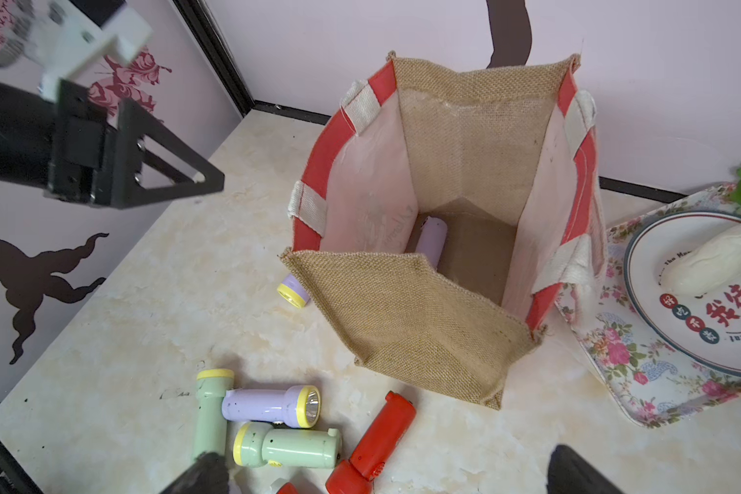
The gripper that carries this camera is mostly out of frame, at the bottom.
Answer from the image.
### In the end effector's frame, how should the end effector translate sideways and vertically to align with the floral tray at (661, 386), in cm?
The in-plane displacement from the gripper axis to the floral tray at (661, 386) amounts to 30.4 cm to the right and 17.2 cm down.

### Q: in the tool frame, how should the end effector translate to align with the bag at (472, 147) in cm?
Approximately 9.2 cm to the right and 5.0 cm up.

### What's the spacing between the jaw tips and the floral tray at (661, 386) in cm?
The gap is 41.3 cm.

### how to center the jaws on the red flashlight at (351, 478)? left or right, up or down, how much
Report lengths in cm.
3.9 cm to the left and 24.2 cm down should do it.

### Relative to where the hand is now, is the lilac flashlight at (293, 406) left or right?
For the lilac flashlight at (293, 406), it's left.

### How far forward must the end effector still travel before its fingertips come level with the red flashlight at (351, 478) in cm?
About 16.4 cm, forward only.

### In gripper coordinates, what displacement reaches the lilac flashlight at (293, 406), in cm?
The fingertips will meet the lilac flashlight at (293, 406) after a gripper-frame move of 11.4 cm to the left, 21.0 cm down and 22.5 cm forward.

